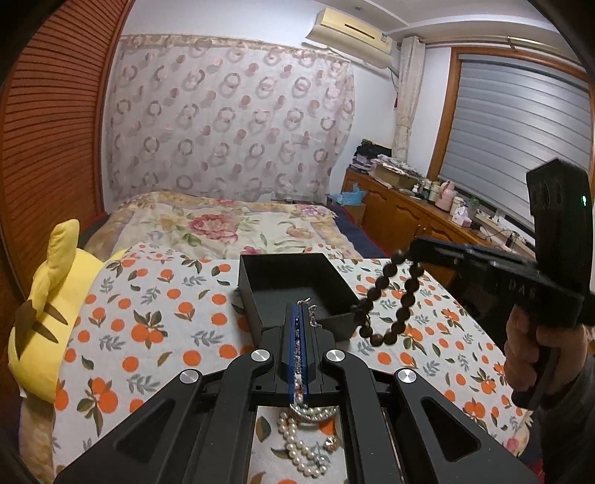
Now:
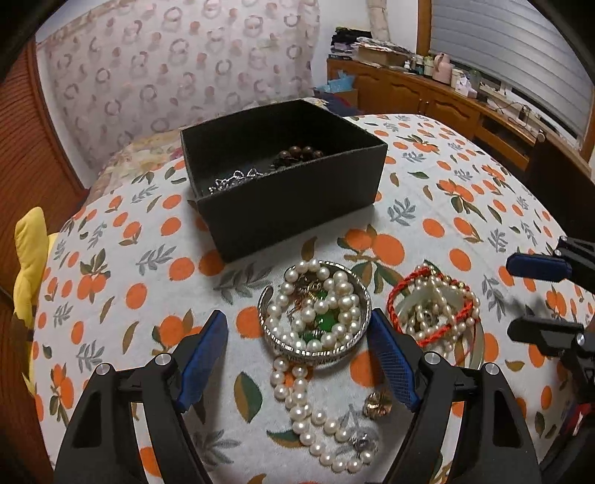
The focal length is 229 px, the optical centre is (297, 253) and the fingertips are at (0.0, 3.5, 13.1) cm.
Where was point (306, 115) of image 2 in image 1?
[321, 268]
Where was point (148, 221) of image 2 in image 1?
[200, 307]
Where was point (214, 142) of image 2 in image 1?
[261, 267]
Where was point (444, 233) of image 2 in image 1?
[391, 362]
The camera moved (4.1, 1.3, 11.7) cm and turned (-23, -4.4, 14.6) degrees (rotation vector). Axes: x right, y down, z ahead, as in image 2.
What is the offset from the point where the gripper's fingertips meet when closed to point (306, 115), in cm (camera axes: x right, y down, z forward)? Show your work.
In image 1: (321, 268)
Lens distortion: too large to triangulate
Depth by eye ≈ 20.2 cm
Right of the camera ≈ 0.9 cm
Down from the camera ≈ -14.0 cm
Offset = (right, down, depth) - fingertips = (0.9, -14.0, 20.2) - (0.0, 3.5, 13.1) = (0.9, -17.5, 7.1) cm
Is that point where the fingertips would close? no
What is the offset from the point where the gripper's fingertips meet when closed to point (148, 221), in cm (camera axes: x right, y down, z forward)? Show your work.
In image 1: (200, 307)
Lens distortion: too large to triangulate
Depth by eye ≈ 18.0 cm
Right of the camera ≈ -13.9 cm
Down from the camera ≈ -3.0 cm
Offset = (right, down, depth) - fingertips = (-13.9, -3.0, 18.0) - (0.0, 3.5, 13.1) = (-13.9, -6.5, 4.9) cm
Is that point where the fingertips would close? no
